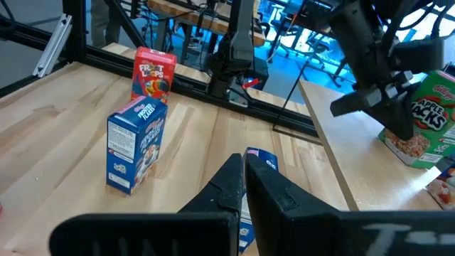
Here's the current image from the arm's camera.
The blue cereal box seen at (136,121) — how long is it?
Roughly 0.136 metres.
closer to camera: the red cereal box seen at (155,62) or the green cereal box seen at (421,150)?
The green cereal box.
